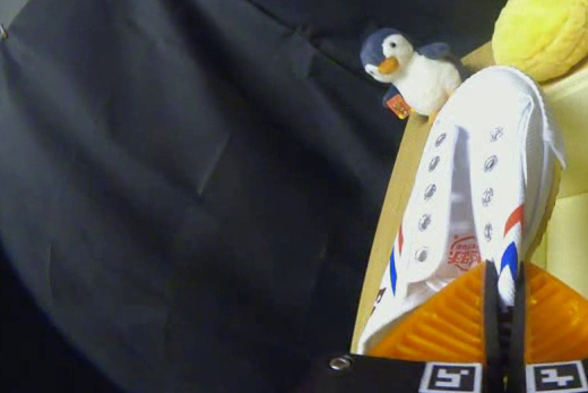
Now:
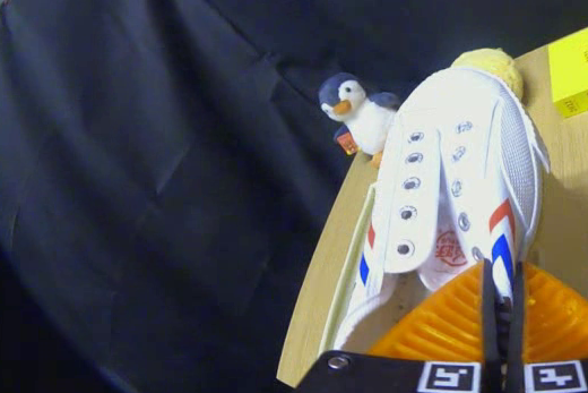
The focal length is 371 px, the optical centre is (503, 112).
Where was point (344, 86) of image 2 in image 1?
[388, 41]
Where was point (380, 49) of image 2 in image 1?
[421, 2]
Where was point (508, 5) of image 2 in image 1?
out of view
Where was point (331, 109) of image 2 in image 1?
[377, 69]
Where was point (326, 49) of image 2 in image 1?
[360, 15]
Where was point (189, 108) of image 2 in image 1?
[221, 97]
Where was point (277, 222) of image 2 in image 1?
[333, 205]
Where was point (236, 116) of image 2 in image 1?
[274, 98]
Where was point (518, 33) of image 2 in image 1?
out of view
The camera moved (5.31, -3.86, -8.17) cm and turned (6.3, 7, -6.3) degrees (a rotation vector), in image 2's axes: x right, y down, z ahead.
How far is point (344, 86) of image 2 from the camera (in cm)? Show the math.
Same point in image 1: (388, 41)
Lens distortion: too large to triangulate
Depth by eye ≈ 66.4 cm
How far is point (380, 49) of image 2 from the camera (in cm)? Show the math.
Same point in image 1: (421, 2)
Lens distortion: too large to triangulate
Depth by eye ≈ 92.0 cm
